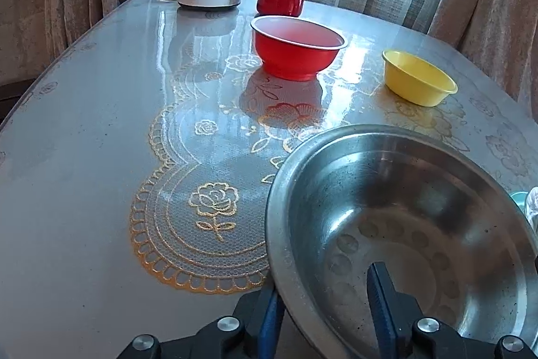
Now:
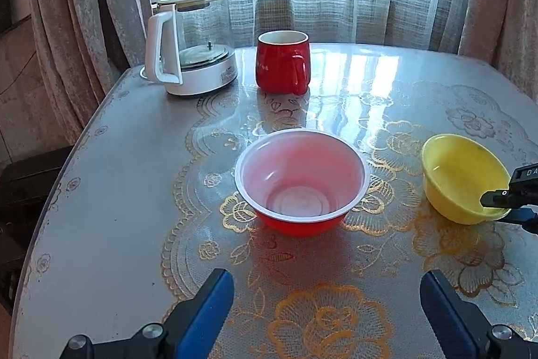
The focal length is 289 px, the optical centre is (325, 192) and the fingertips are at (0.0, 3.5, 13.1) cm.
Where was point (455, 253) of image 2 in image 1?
[409, 116]
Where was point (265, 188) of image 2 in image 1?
[271, 32]
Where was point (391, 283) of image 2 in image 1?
[359, 116]
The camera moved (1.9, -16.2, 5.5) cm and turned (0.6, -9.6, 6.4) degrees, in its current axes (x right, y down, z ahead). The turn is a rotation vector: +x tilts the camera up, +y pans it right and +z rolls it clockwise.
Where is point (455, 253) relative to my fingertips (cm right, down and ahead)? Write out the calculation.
Match in image 1: (409, 116)
Lens distortion: too large to triangulate
Depth ≈ 25.8 cm
Right of the camera ≈ 12.7 cm
Down from the camera ≈ 6.0 cm
Offset = (right, down, depth) − fingertips = (12.7, 6.0, 25.8) − (0.0, 3.5, 13.1) = (12.7, 2.5, 12.7) cm
Between the fingers? no
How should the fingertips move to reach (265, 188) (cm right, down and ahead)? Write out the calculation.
Match in image 1: (271, 32)
Lens distortion: too large to triangulate
Depth ≈ 27.4 cm
Right of the camera = (x − centre x) × depth ÷ focal length = (265 − 325) × 27.4 ÷ 289 = -5.7 cm
Down from the camera = (y − centre y) × depth ÷ focal length = (188 − 192) × 27.4 ÷ 289 = -0.4 cm
Offset = (right, down, depth) − fingertips = (-5.7, -0.4, 27.4) − (0.0, 3.5, 13.1) = (-5.7, -3.9, 14.3) cm
Between the fingers? no
